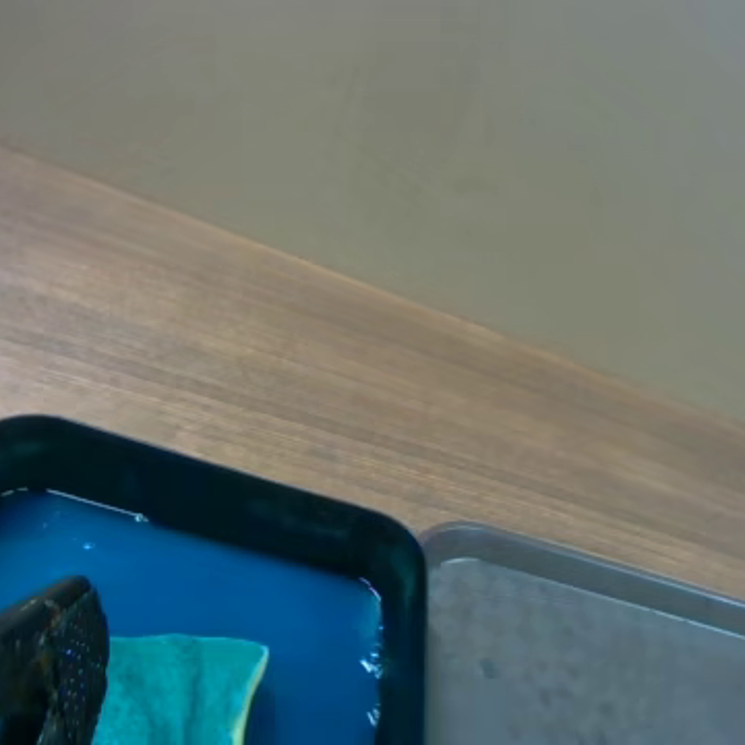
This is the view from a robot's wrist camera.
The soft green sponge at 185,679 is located 16.1cm from the end effector's fingertips.
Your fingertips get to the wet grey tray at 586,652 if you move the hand 7.3cm right, 20.2cm down and 17.1cm forward.
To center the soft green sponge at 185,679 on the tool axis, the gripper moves 8.3cm left and 11.2cm down.
